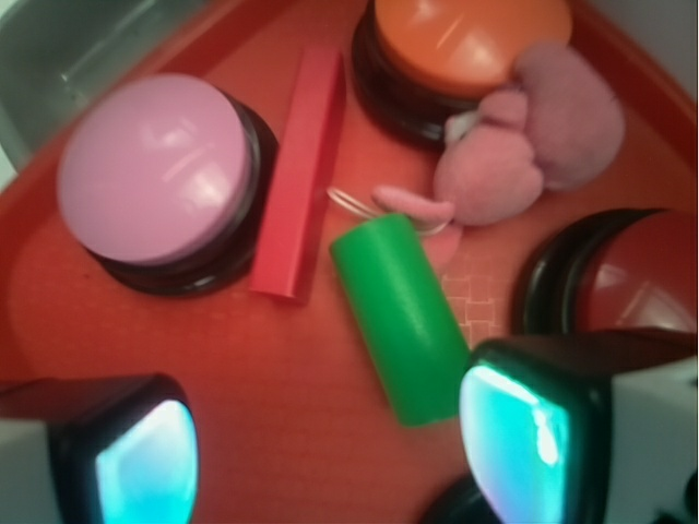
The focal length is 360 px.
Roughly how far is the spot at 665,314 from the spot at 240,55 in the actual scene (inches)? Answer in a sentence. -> The distance from the spot at 665,314 to the spot at 240,55 is 7.3 inches.
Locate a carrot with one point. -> I can't spot any carrot.
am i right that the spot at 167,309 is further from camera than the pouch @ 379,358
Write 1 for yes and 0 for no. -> I don't see the pouch anywhere in the frame.
